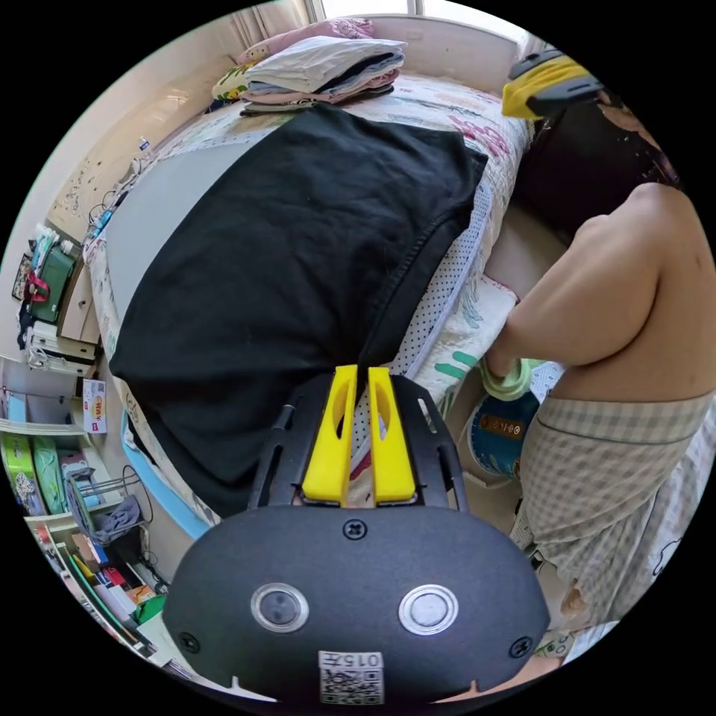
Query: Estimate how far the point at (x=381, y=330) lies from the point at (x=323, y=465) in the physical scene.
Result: Approx. 107 mm
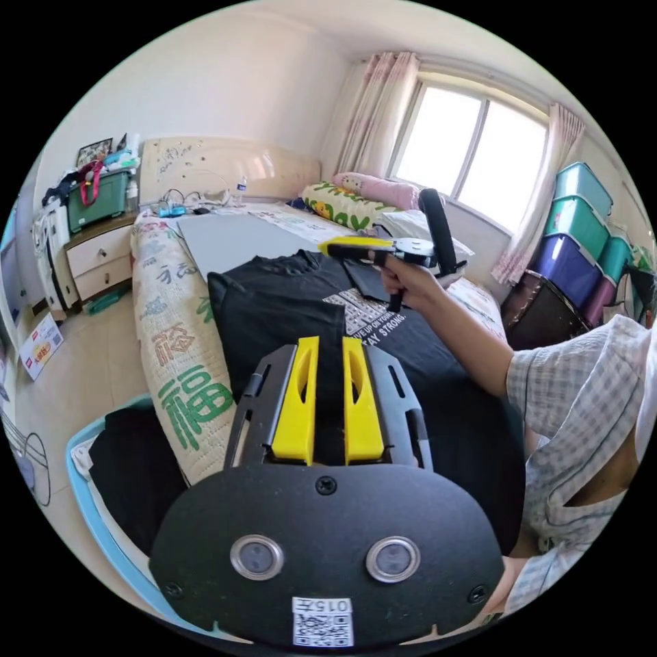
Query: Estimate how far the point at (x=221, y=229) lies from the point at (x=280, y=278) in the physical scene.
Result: Approx. 478 mm
